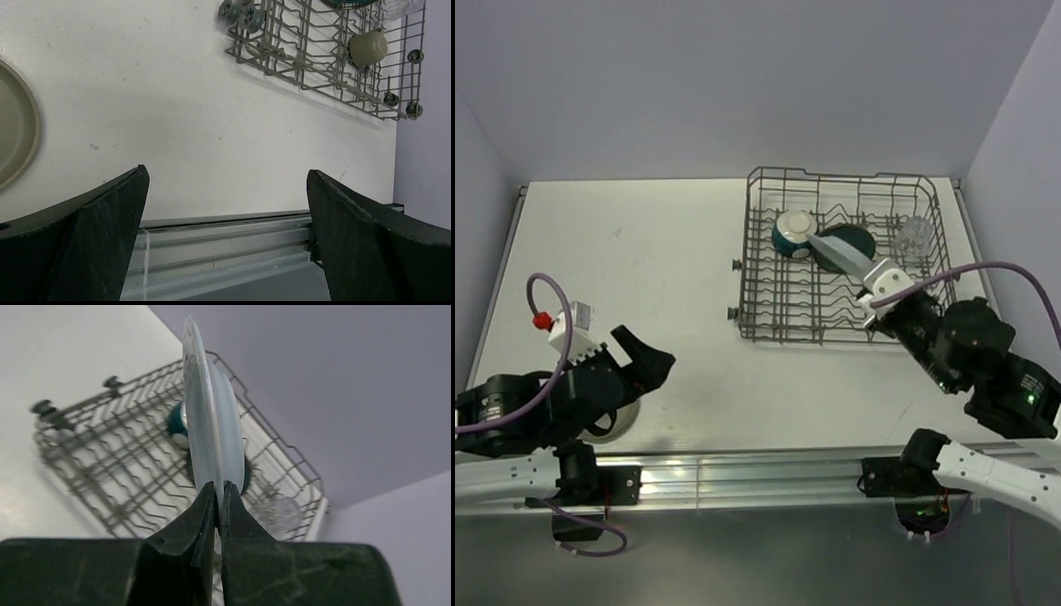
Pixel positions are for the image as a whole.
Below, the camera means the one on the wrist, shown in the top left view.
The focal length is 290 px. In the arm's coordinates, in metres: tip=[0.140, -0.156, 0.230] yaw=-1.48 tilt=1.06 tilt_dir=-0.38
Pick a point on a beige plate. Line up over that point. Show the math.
Beige plate: pixel (11, 134)
Spot straight below the gripper: (105, 155)
Error right in the image ≈ -0.084 m
Error up in the image ≈ 0.022 m
Image right, in the arm's axes = (cos(yaw), sin(yaw)) = (cos(-1.48), sin(-1.48)) = (0.091, -0.996)
Image up, in the arm's axes = (-sin(yaw), cos(yaw)) = (0.996, 0.091)
Move = error right × image right + error up × image up = -0.084 × (0.091, -0.996) + 0.022 × (0.996, 0.091) = (0.014, 0.086) m
Goal = tip + move = (0.140, -0.156) + (0.014, 0.086) = (0.154, -0.070) m
Distance to move = √(0.014² + 0.086²) = 0.087 m
Lined up before moving (within 0.02 m)? 0.087 ≥ 0.02, so no
